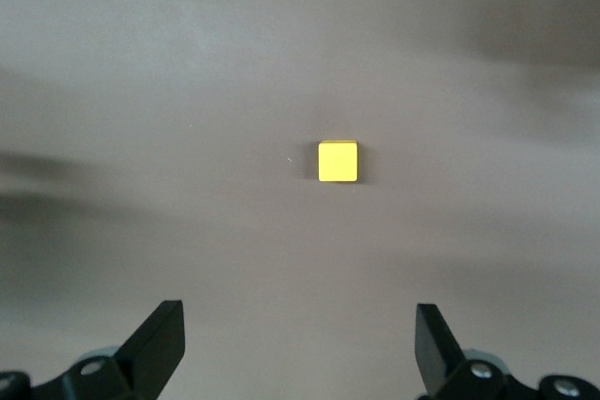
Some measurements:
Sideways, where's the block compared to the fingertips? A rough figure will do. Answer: Right 25 millimetres
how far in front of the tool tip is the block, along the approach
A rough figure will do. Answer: 355 millimetres
